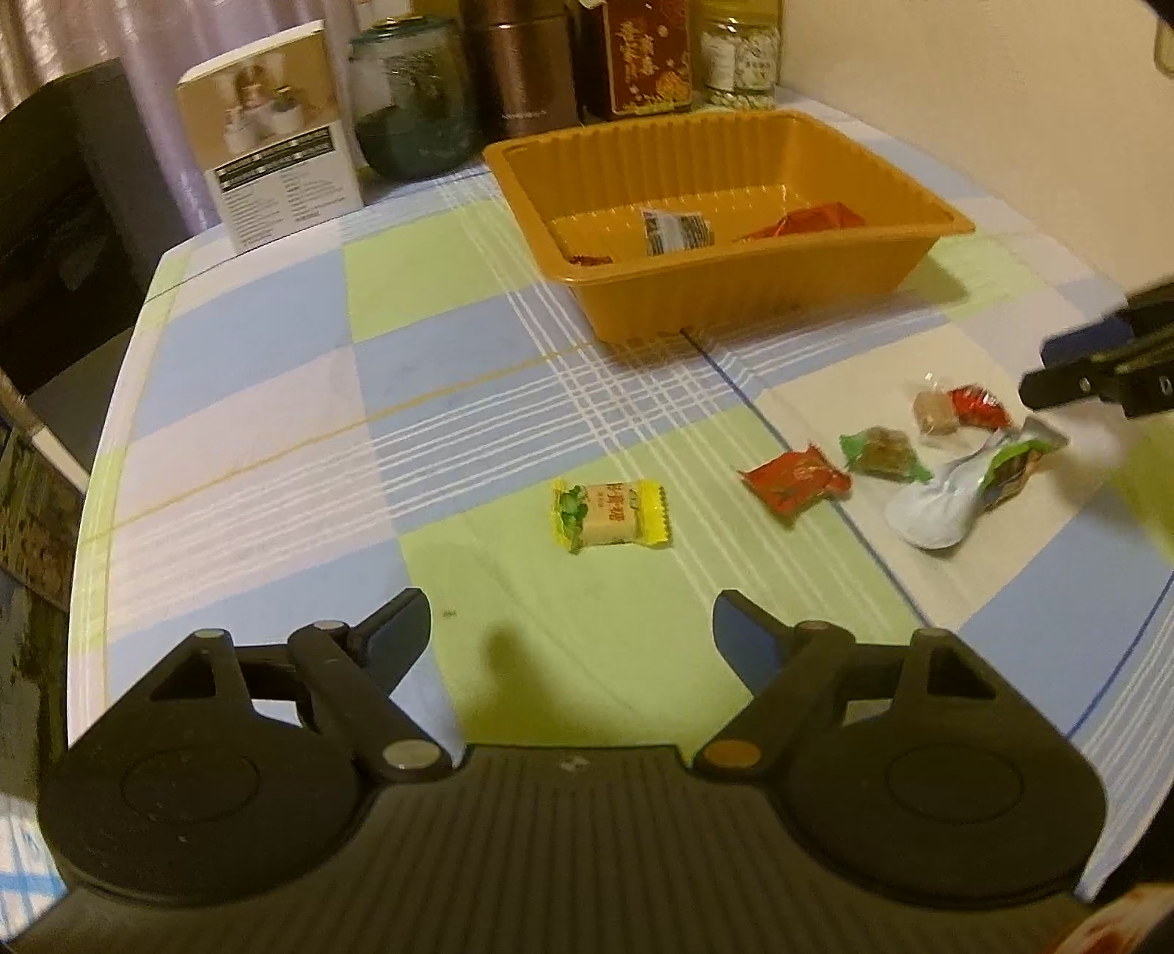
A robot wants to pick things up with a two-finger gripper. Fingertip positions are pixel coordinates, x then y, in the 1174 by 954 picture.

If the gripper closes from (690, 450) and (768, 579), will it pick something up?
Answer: No

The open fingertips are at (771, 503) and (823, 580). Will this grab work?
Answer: No

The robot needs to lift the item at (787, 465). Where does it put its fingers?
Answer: [[769, 447], [822, 530]]

